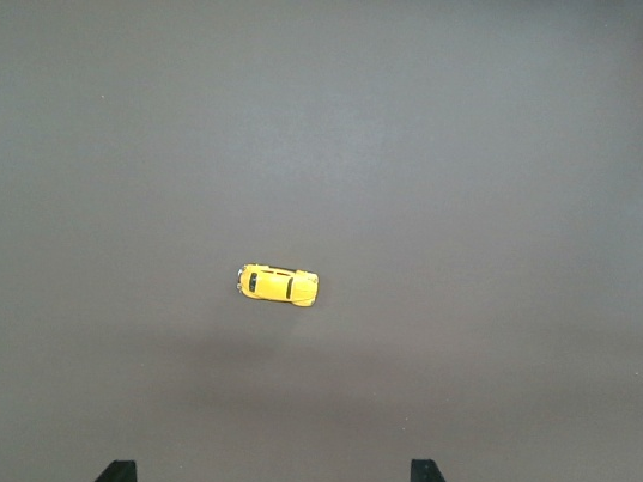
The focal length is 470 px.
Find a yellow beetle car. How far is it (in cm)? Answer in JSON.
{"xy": [259, 281], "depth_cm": 61.7}
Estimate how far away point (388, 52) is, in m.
0.60
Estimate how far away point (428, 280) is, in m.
0.65
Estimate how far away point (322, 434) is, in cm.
68.3
